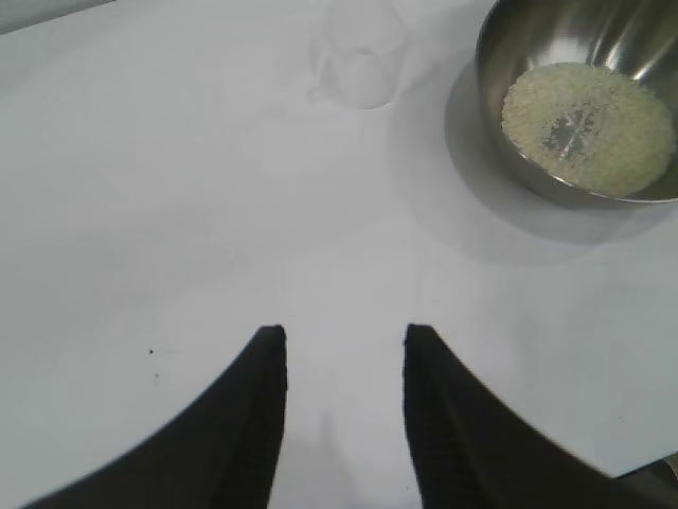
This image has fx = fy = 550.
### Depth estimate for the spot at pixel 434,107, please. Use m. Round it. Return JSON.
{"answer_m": 0.49}

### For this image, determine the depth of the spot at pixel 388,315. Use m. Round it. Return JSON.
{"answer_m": 0.43}

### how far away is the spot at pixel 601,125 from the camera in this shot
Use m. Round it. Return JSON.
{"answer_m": 0.47}

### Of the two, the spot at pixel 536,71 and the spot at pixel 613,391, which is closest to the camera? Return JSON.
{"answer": "spot at pixel 613,391"}

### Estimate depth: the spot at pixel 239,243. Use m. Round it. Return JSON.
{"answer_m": 0.45}

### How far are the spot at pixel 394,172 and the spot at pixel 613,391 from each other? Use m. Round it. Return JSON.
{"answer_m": 0.24}

